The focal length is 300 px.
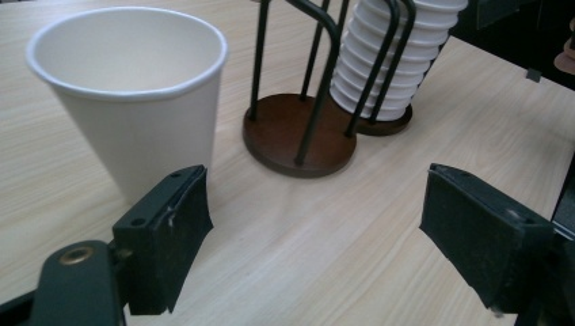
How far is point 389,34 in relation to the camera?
21.0cm

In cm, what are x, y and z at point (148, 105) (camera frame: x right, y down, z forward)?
(-6.4, -2.7, 13.4)

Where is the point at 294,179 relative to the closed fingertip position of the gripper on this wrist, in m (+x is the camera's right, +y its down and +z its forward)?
(-0.004, 0.006, 0.132)

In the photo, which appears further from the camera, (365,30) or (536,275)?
(365,30)

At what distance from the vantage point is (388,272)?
0.20 meters

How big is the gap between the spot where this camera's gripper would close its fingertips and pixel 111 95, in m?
0.09

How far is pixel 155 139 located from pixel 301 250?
0.391 ft

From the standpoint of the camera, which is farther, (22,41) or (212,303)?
(22,41)

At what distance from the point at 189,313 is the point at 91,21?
0.570 feet

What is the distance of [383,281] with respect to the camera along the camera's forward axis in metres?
0.20

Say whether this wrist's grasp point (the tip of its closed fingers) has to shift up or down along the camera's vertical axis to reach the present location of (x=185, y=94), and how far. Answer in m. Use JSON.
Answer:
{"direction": "up", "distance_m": 0.041}

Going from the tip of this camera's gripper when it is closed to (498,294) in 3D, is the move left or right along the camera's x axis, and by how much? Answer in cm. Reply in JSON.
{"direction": "right", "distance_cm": 3.9}

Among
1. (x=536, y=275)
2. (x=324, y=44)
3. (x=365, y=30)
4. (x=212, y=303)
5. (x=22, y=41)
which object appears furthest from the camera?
(x=324, y=44)

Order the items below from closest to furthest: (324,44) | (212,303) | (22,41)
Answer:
(212,303), (22,41), (324,44)

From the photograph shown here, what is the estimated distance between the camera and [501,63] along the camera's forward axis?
507 millimetres

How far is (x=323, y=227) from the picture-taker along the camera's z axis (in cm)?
21.9

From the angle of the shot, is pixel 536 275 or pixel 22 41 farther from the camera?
pixel 22 41

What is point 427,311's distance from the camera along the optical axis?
0.621 feet

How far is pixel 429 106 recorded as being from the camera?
36.6 cm

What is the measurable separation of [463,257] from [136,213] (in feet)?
0.28

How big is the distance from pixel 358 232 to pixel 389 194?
53mm

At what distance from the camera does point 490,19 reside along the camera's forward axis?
0.27 metres

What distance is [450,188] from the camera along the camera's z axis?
3.24 inches

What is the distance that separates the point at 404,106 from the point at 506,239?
0.854 ft

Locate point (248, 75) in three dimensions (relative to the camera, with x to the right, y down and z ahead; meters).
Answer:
(-0.046, -0.103, 0.345)

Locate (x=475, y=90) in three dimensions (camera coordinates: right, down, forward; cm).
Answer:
(26.9, -10.5, 42.0)

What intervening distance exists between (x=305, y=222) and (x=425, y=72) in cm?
18.7
